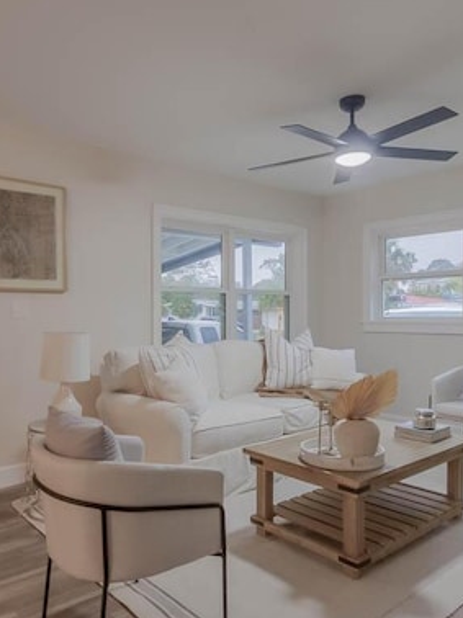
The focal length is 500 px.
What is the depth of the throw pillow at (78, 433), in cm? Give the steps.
Opposite edges: (43, 433), (122, 455)
Real size ≈ 27.7 cm
Apparent size = sqrt((122 - 43)^2 + (455 - 433)^2) = 82 px
Depth = focal length * real size / apparent size = 500 * 27.7 / 82 = 168.9 cm
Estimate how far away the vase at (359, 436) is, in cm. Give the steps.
Opposite edges: (333, 437), (380, 437)
Real size ≈ 22.3 cm
Apparent size = 380 - 333 = 47 px
Depth = focal length * real size / apparent size = 500 * 22.3 / 47 = 237.2 cm
